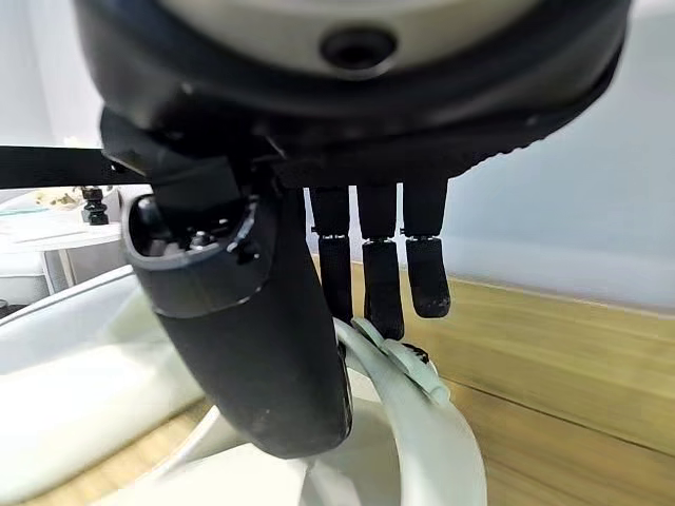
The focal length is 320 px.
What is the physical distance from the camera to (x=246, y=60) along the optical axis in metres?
0.047

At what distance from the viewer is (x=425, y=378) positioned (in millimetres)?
120

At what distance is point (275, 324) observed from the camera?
0.065 m

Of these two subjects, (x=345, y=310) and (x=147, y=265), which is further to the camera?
(x=345, y=310)

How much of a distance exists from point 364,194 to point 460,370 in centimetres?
13.8

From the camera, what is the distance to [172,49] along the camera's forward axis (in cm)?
4.4

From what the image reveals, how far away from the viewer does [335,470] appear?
0.167 metres

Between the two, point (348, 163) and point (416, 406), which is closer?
point (348, 163)

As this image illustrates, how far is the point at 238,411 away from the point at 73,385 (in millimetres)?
198

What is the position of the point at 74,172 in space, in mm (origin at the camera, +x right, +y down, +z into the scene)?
(-167, -58, 205)

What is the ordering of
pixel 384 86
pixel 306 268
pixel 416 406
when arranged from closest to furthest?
pixel 384 86 → pixel 306 268 → pixel 416 406

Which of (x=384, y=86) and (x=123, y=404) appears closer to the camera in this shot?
(x=384, y=86)

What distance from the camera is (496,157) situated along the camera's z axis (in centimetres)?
20.8

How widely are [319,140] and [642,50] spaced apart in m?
0.203

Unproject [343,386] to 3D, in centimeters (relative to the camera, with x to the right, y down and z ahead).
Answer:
(0.2, 3.5, 9.0)

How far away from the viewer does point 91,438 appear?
20.2cm

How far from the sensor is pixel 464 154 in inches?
2.54

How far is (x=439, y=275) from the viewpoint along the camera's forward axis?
13.5 cm

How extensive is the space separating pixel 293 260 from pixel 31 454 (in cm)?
23.2

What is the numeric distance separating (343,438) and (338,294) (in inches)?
2.58

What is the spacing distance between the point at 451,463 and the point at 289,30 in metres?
0.133

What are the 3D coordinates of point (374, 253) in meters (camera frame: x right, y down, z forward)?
(0.019, -0.005, 0.153)

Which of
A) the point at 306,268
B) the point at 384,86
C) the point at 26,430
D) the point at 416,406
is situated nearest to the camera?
the point at 384,86
